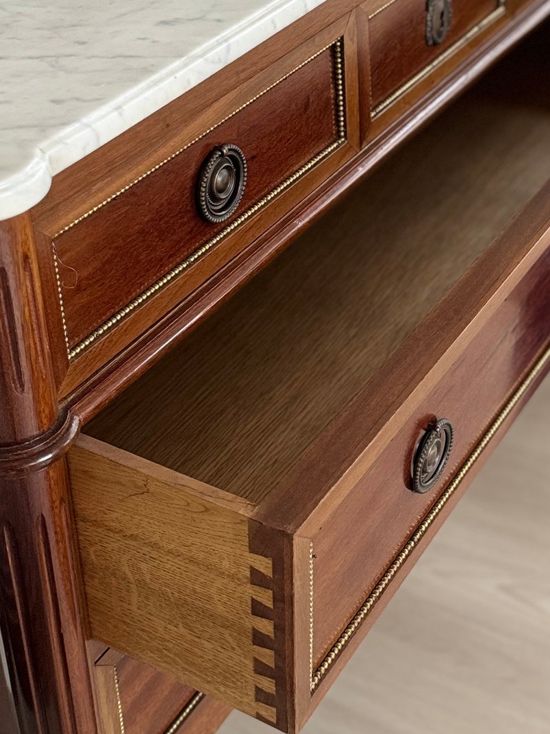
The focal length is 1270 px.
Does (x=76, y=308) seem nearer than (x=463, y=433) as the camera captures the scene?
Yes

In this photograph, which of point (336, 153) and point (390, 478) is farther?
point (336, 153)

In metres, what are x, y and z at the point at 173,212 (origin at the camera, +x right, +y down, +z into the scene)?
(-0.06, -0.09, 0.73)

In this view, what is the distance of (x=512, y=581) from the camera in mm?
1317

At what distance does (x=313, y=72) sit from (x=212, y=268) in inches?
6.1

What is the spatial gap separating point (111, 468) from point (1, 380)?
9cm

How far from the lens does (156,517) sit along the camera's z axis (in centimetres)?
70

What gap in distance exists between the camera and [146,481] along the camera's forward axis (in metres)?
0.69

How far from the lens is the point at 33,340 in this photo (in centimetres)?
64

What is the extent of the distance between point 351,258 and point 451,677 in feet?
1.42

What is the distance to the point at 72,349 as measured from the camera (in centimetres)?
69

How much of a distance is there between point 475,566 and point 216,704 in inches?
17.6

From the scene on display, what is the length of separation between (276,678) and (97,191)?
28cm

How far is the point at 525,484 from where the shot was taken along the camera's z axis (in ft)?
4.71

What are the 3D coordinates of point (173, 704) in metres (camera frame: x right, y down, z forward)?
(-0.07, 0.24, 0.92)

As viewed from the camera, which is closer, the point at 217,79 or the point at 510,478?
the point at 217,79

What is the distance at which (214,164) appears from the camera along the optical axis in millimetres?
747

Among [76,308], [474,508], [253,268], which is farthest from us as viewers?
[474,508]

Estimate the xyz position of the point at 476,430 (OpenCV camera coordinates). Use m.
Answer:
(0.14, 0.04, 0.88)

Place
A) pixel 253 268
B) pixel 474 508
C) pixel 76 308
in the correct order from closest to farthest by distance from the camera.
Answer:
pixel 76 308
pixel 253 268
pixel 474 508

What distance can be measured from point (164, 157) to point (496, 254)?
9.8 inches

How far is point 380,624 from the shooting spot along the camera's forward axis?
4.19 feet

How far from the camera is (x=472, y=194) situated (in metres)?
1.14
